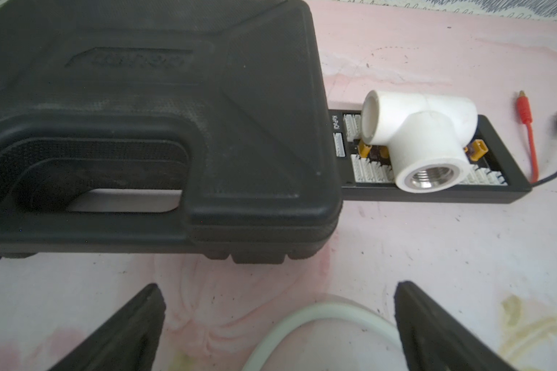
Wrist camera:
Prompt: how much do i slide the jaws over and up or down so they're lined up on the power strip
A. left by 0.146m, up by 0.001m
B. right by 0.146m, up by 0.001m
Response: B

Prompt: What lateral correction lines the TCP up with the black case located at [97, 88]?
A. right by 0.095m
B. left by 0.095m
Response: B

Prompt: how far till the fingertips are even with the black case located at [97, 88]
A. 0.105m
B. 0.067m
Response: B

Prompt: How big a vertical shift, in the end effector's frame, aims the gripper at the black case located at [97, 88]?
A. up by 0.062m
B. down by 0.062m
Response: A

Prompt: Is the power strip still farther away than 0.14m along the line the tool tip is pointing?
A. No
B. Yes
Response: A

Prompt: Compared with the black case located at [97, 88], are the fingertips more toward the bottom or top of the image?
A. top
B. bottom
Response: B

